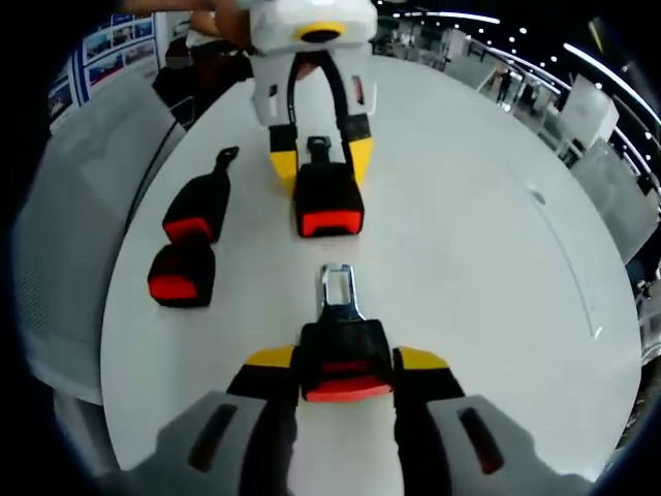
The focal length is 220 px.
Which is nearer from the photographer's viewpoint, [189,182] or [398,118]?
[189,182]

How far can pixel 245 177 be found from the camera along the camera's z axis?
0.697 ft

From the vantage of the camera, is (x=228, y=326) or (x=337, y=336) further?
(x=228, y=326)

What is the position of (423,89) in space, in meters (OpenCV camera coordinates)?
(0.278, -0.525, 0.514)

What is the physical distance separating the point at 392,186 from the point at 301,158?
108 millimetres

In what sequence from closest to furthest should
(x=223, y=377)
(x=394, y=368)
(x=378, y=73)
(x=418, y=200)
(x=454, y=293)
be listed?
(x=394, y=368) → (x=223, y=377) → (x=454, y=293) → (x=418, y=200) → (x=378, y=73)

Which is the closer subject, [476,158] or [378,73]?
[476,158]

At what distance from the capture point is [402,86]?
1.615 feet

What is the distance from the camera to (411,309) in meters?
0.147

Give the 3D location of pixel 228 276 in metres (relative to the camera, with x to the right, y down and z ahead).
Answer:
(-0.082, 0.018, 0.151)

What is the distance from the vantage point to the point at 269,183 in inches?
8.16

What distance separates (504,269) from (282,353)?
20.8cm

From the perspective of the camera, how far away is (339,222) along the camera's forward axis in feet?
0.531

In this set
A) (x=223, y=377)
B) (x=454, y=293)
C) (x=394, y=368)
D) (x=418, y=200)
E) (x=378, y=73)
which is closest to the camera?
(x=394, y=368)

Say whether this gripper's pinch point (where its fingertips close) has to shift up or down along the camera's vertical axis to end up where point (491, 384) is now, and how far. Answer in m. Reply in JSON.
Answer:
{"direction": "down", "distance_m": 0.039}

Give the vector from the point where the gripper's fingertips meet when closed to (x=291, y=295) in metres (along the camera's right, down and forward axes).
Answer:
(-0.036, -0.033, 0.022)

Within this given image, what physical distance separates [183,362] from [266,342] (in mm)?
68

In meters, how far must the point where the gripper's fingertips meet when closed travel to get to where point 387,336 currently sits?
0.032

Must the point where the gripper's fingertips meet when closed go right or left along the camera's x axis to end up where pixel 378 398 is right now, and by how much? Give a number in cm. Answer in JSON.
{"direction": "right", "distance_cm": 2.2}

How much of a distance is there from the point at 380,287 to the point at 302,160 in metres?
0.166

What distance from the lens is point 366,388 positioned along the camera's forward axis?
9.5 cm

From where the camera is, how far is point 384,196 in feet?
0.673

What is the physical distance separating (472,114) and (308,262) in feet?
2.099

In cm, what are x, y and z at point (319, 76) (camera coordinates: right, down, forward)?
(-5.1, -51.5, 48.5)

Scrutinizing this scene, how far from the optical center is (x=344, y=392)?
0.094 meters

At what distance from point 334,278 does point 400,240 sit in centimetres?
6.6

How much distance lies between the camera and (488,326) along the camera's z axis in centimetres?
14.0
